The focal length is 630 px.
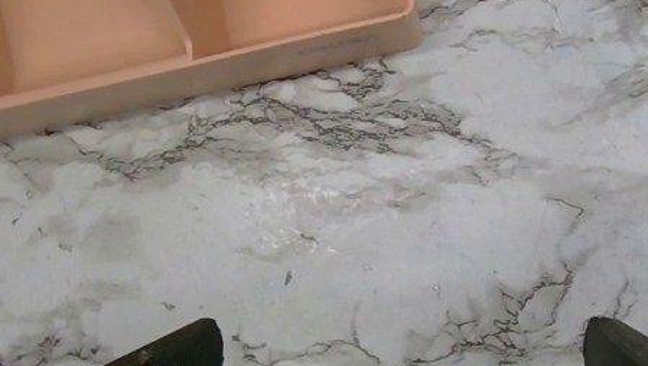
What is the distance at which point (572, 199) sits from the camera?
9.75 inches

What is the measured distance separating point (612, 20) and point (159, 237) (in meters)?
0.213

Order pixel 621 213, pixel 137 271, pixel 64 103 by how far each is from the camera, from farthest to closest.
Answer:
pixel 137 271 → pixel 64 103 → pixel 621 213

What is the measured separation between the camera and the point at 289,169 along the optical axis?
277 millimetres

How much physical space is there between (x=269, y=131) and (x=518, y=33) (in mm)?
113

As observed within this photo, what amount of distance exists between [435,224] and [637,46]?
0.110 m

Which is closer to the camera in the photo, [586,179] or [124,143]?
[586,179]

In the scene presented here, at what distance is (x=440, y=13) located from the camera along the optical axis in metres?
0.265

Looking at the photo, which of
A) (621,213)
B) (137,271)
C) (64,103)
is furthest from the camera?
(137,271)

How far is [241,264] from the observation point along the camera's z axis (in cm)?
28.0

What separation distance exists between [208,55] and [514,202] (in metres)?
0.134

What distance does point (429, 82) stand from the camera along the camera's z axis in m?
0.264

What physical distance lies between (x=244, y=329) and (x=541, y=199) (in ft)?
0.460

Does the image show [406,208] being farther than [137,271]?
No

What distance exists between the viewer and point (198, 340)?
0.450 feet

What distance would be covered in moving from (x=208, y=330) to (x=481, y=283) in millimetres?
142

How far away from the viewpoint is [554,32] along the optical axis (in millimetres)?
253

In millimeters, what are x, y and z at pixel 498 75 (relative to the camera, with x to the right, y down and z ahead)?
(73, -45, 257)

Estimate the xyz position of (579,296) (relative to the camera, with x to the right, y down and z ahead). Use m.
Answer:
(0.106, 0.047, 0.245)

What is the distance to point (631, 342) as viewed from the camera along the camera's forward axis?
11.2 cm

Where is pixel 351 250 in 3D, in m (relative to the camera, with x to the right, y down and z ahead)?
(0.012, 0.029, 0.269)

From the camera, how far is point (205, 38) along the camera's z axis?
25.7 cm

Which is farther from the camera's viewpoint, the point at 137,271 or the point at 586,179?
the point at 137,271
